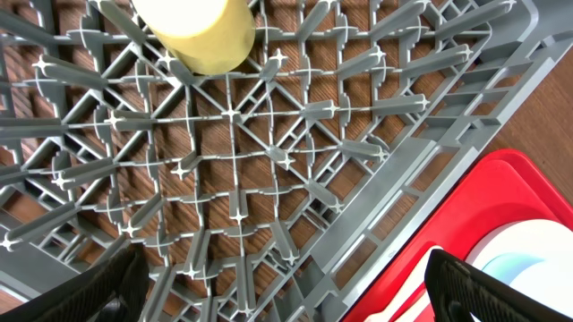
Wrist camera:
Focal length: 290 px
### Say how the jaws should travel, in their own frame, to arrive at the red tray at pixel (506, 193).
In gripper coordinates, the offset from the fingertips to the red tray at pixel (506, 193) is 274mm to the right, 122mm down and 235mm forward.

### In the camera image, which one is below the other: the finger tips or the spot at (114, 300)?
In the camera image, the spot at (114, 300) is below the finger tips.

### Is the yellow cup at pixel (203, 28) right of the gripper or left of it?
Left for the yellow cup at pixel (203, 28).

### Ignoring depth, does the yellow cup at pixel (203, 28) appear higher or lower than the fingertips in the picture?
In the picture, the yellow cup at pixel (203, 28) appears higher than the fingertips.

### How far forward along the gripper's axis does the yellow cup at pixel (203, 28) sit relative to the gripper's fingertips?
Approximately 114mm.

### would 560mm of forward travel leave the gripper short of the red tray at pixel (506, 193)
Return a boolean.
false

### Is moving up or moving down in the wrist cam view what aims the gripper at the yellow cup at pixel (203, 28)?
Go up to aim at the yellow cup at pixel (203, 28).

